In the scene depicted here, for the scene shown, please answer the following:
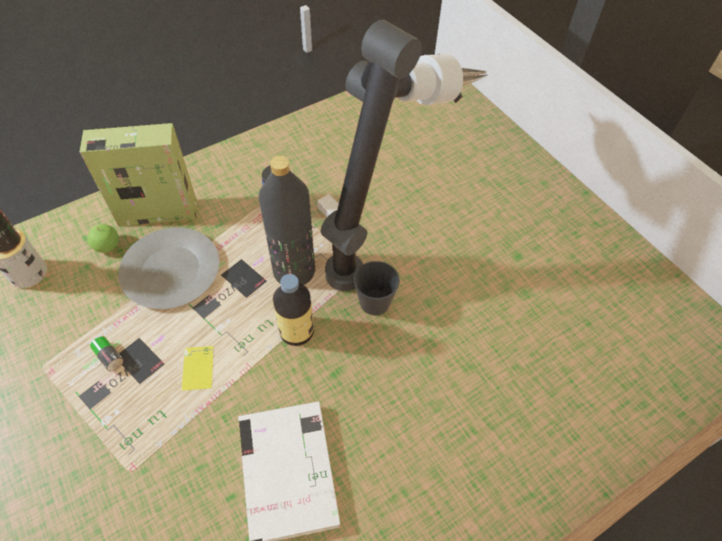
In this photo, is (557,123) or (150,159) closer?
(150,159)

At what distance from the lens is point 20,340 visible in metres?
1.13

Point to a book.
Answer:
(287,473)

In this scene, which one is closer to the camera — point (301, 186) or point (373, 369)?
point (301, 186)

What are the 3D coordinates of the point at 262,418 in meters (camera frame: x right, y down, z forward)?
(-0.170, 0.256, 1.031)

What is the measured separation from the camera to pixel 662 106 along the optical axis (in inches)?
81.06

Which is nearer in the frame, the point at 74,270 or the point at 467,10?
the point at 74,270

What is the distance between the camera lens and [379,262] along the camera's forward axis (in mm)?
1147

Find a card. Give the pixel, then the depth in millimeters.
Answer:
[198,368], 1105 millimeters

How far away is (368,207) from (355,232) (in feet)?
0.89

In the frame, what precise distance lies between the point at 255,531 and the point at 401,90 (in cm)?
74.8

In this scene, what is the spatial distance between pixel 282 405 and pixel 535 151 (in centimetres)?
85.1

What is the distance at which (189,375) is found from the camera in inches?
43.16

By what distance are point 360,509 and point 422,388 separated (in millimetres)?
240

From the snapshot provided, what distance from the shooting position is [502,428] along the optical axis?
1.05 m

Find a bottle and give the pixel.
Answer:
[287, 223]

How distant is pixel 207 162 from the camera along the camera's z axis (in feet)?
4.59

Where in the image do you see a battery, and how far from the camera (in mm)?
(106, 353), 1083 mm

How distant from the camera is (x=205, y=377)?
1.09m

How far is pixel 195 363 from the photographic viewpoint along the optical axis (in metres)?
1.11

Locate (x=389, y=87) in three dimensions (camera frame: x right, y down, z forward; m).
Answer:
(0.042, -0.270, 0.884)
